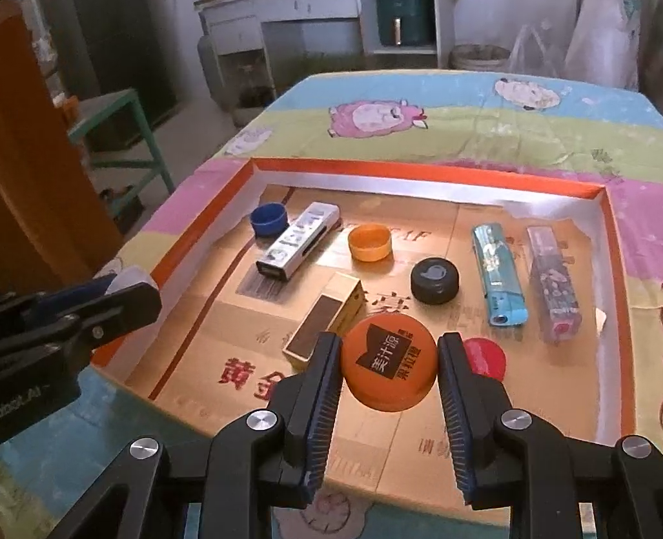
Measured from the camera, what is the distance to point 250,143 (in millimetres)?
451

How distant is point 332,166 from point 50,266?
0.27 metres

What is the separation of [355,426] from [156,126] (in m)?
2.80

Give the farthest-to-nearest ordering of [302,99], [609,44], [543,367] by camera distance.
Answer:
[609,44] > [302,99] > [543,367]

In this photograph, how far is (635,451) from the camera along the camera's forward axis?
56mm

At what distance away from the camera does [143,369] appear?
0.808 feet

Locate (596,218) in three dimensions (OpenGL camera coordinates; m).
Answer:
(0.186, 0.034, -0.236)

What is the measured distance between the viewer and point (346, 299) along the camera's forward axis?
0.747 ft

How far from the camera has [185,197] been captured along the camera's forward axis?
0.39 meters

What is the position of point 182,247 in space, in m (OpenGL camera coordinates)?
(-0.115, 0.015, -0.290)

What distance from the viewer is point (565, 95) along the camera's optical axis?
414 millimetres

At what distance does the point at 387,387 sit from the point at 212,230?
9.62 inches

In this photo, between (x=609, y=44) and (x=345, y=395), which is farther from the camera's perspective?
(x=609, y=44)

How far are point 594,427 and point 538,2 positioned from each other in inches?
77.52

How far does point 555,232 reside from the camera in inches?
9.82

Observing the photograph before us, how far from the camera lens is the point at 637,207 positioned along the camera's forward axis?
25.5cm

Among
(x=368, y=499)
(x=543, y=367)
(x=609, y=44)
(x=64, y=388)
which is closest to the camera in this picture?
(x=64, y=388)

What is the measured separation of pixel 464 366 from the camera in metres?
0.10

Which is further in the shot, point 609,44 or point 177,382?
point 609,44

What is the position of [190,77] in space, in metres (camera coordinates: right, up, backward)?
(-1.071, 1.345, -2.525)

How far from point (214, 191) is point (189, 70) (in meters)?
2.65

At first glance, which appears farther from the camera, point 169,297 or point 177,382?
point 169,297

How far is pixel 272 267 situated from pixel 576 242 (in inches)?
8.29
